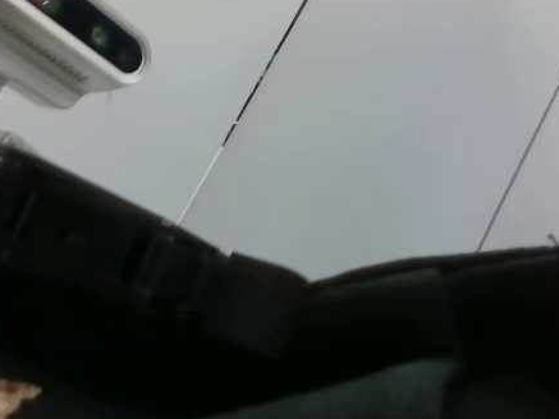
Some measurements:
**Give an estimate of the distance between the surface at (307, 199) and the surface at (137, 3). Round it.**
29 cm.

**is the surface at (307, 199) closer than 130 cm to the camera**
Yes.

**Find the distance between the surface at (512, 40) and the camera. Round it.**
77 cm.

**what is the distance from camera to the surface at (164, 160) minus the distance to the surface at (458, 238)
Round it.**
25 cm.

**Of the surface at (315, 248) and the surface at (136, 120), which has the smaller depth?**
The surface at (315, 248).

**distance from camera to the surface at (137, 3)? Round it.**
88 cm.

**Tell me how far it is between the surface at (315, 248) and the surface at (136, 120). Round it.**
27 cm.

